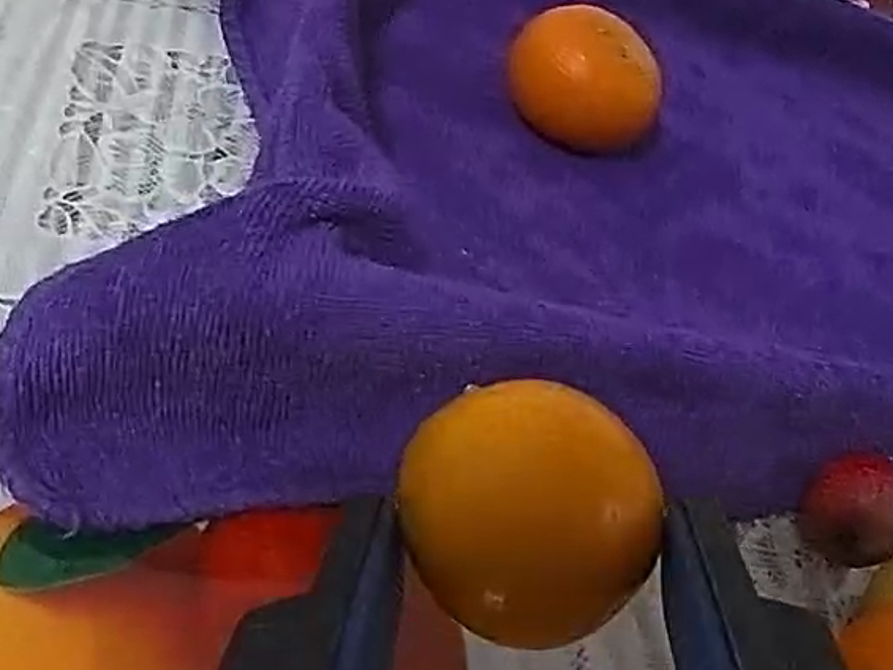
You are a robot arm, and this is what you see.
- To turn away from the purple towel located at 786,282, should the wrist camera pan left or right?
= left
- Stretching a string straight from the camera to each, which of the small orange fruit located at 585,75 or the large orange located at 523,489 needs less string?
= the large orange
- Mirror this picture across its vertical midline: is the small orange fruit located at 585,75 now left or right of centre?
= left
